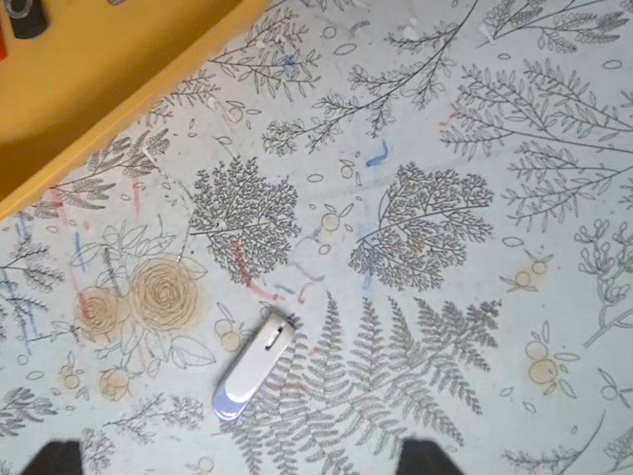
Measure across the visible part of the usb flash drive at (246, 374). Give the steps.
True size ≈ 6.4 cm
Edges: (217, 416), (286, 318)
Apparent size = √((286 - 217)² + (416 - 318)²) = 120 px
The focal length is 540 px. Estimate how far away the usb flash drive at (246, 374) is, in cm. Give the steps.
Distance = focal length × true size / apparent size = 540 × 6.4 / 120 = 28.8 cm
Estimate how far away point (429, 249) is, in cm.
26.9
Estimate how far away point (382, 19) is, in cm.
26.9
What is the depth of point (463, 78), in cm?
26.3
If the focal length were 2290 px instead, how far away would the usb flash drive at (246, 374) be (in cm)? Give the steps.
Distance = focal length × true size / apparent size = 2290 × 6.4 / 120 = 122.1 cm
